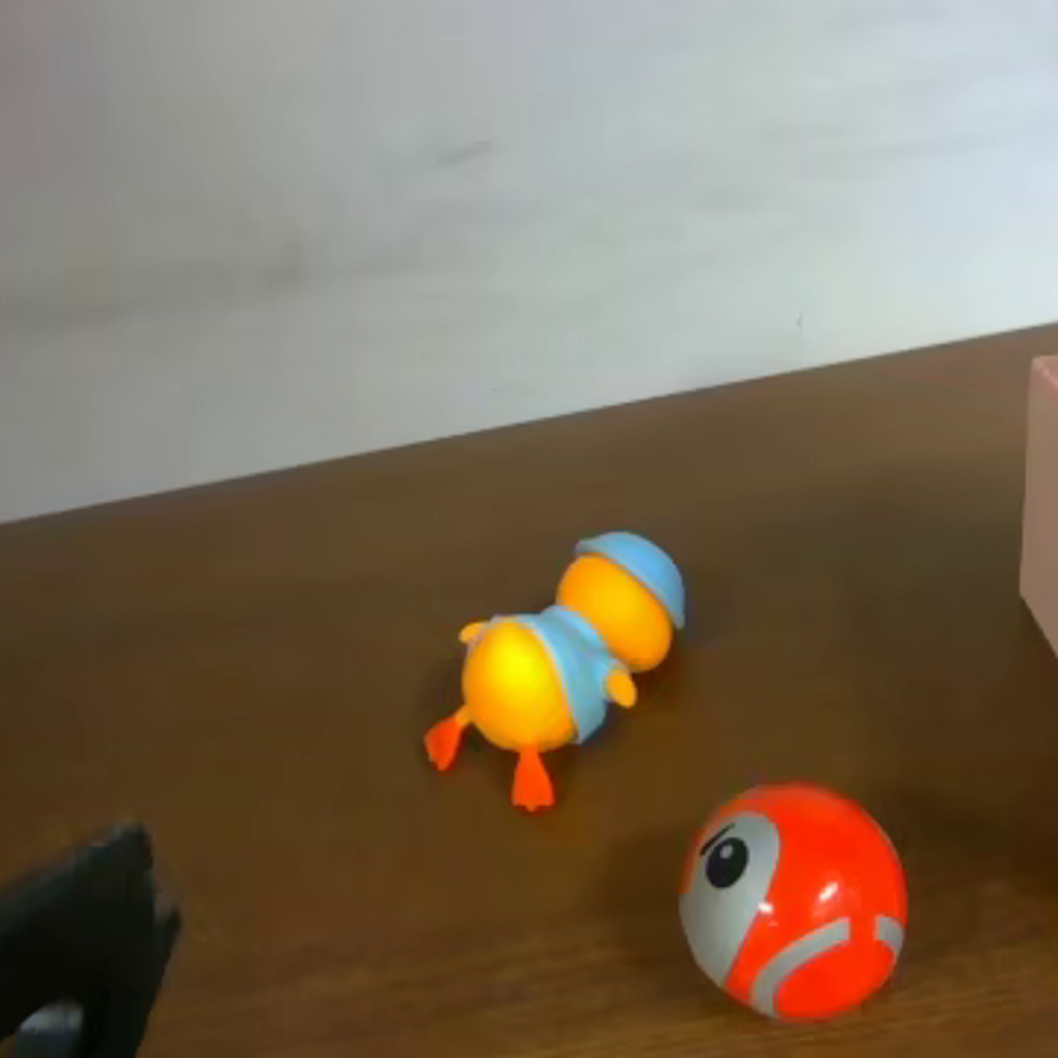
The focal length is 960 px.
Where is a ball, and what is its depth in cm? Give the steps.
Position in the image: (792, 900)
Edge pixels: (683, 902), (903, 902)
Apparent size = 903 - 683 = 220 px
Real size ~ 5.4 cm
Depth = focal length * real size / apparent size = 960 * 5.4 / 220 = 23.6 cm
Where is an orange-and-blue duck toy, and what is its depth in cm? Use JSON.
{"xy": [551, 662], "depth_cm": 33.5}
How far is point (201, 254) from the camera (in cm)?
56.5
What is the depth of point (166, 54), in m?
0.51
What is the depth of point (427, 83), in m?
0.53
